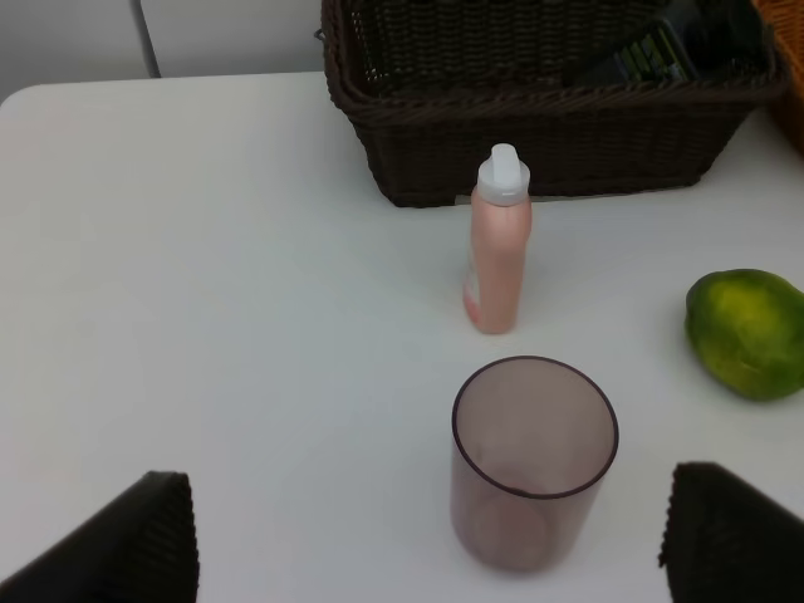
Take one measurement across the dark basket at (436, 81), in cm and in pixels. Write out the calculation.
Actual size ≈ 26.6 cm
Edge pixels: (336, 103), (764, 103)
Apparent size = 764 − 336 = 428 px
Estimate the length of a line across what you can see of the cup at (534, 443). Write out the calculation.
Actual size ≈ 10.3 cm
Edge pixels: (533, 569), (536, 357)
Apparent size = √((536 − 533)² + (569 − 357)²) = 212 px
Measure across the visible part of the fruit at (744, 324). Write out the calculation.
Actual size ≈ 7.1 cm
Edge pixels: (744, 269), (744, 395)
Apparent size = 395 − 269 = 126 px
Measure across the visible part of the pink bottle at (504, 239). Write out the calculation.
Actual size ≈ 3.1 cm
Edge pixels: (472, 237), (527, 241)
Apparent size = √((527 − 472)² + (241 − 237)²) = 55 px
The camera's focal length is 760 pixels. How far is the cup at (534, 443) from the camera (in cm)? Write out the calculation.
Depth = focal length × actual size / apparent size = 760 × 10.3 / 212 = 36.9 cm
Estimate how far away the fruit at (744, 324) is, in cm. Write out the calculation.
Depth = focal length × actual size / apparent size = 760 × 7.1 / 126 = 42.8 cm
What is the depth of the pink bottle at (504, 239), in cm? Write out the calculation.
Depth = focal length × actual size / apparent size = 760 × 3.1 / 55 = 42.8 cm
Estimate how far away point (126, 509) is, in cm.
10.4
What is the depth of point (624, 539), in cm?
38.7
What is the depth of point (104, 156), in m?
0.58
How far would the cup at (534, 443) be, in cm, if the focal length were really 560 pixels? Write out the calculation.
Depth = focal length × actual size / apparent size = 560 × 10.3 / 212 = 27.2 cm
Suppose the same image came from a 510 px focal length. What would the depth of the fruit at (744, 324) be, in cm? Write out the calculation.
Depth = focal length × actual size / apparent size = 510 × 7.1 / 126 = 28.7 cm
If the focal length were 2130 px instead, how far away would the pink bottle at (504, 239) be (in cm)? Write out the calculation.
Depth = focal length × actual size / apparent size = 2130 × 3.1 / 55 = 120.1 cm
